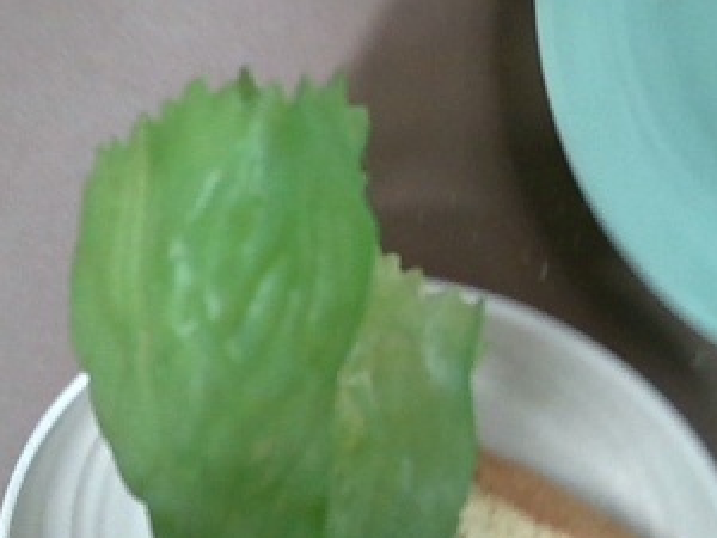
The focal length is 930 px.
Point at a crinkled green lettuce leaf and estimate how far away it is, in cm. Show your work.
Position in the image: (283, 378)
Edge pixels: (101, 419), (472, 419)
Apparent size = 472 - 101 = 371 px
Real size ≈ 4.8 cm
Distance = focal length · real size / apparent size = 930 · 4.8 / 371 = 12.0 cm
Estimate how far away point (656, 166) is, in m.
0.213
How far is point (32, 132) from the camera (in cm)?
24.0
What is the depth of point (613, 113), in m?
0.208
